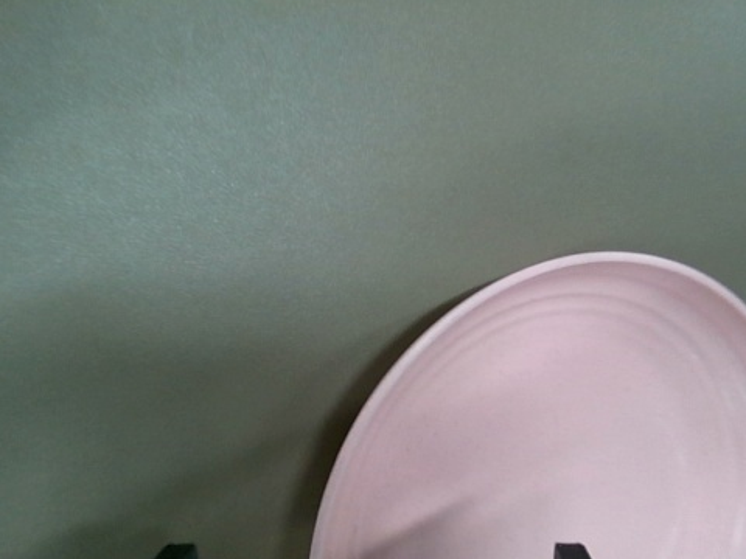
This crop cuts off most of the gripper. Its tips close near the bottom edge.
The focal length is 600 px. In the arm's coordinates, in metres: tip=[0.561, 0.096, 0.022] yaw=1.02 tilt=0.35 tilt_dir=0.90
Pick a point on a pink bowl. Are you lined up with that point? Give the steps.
Pink bowl: pixel (602, 401)
Going straight down, the gripper lands at: (358, 525)
Error right in the image ≈ 0.095 m
Error up in the image ≈ 0.027 m
Image right, in the arm's axes = (cos(yaw), sin(yaw)) = (cos(1.02), sin(1.02)) = (0.523, 0.852)
Image up, in the arm's axes = (-sin(yaw), cos(yaw)) = (-0.852, 0.523)
Move = error right × image right + error up × image up = 0.095 × (0.523, 0.852) + 0.027 × (-0.852, 0.523) = (0.027, 0.095) m
Goal = tip + move = (0.561, 0.096) + (0.027, 0.095) = (0.588, 0.191) m
Length of the move = √(0.027² + 0.095²) = 0.099 m
Lined up (within 0.02 m)? 0.099 ≥ 0.02, so no
